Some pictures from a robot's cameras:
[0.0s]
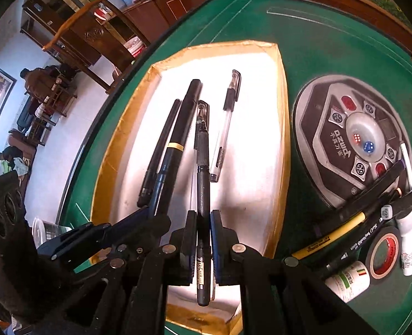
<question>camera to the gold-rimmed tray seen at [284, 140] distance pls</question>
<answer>11.3cm.</answer>
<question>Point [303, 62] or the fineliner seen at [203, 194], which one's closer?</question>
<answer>The fineliner seen at [203, 194].</answer>
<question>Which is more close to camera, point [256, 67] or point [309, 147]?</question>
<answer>Point [309, 147].</answer>
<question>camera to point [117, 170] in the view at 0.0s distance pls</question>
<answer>20.0cm.</answer>
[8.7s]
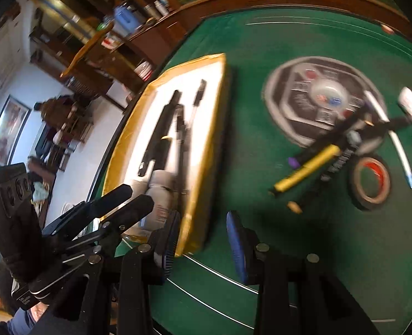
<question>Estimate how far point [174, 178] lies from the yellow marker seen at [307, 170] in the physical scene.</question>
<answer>16.2cm.</answer>
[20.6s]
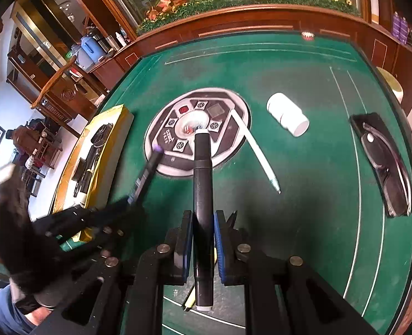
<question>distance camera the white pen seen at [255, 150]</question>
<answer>21.9cm.</answer>
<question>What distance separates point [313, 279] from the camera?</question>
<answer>5.1cm.</answer>
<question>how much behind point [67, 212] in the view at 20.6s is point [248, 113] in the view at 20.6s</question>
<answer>11.6cm.</answer>
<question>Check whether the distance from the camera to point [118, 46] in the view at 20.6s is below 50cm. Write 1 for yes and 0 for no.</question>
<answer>0</answer>
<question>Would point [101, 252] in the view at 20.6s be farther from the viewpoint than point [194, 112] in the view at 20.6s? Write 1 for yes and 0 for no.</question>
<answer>0</answer>
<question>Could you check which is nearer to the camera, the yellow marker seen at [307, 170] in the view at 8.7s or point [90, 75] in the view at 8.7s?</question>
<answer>The yellow marker seen at [307, 170] in the view at 8.7s.</answer>
